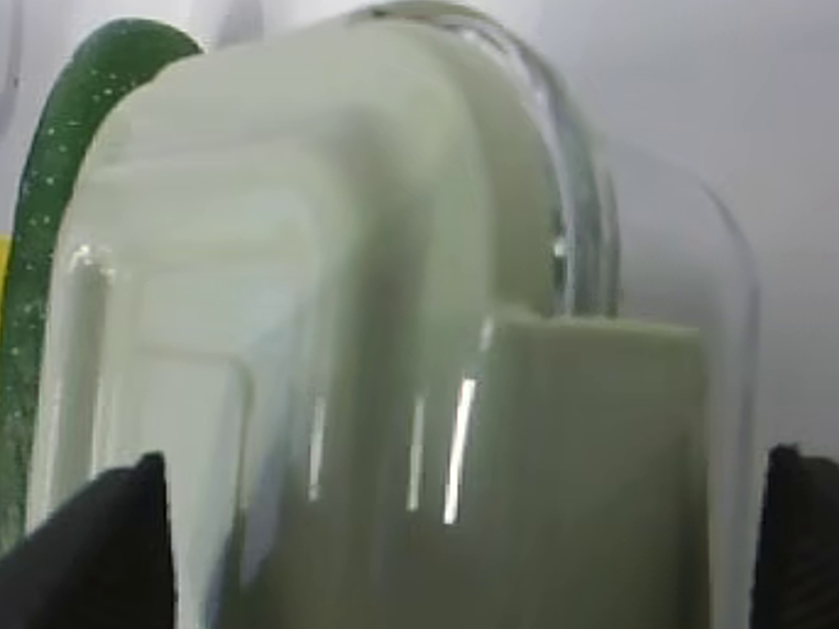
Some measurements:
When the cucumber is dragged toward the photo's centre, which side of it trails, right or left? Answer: Left
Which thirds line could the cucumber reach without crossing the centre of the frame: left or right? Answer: Left
